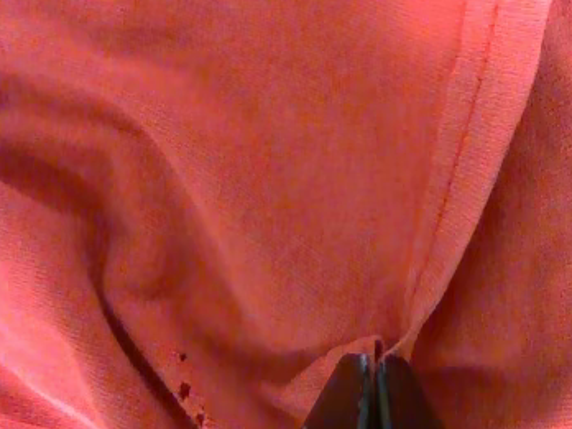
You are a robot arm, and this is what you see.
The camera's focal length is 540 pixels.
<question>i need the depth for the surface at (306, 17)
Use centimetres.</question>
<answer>Looks like 11.5 centimetres.</answer>
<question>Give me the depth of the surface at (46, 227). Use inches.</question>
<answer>Around 5.6 inches.</answer>
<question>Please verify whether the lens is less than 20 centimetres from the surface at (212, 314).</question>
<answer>yes</answer>
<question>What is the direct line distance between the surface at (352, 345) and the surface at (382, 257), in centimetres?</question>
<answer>Around 1.9 centimetres.</answer>
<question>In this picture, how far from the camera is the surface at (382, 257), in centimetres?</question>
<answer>Maybe 10.8 centimetres.</answer>
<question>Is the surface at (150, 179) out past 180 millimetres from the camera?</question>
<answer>no</answer>
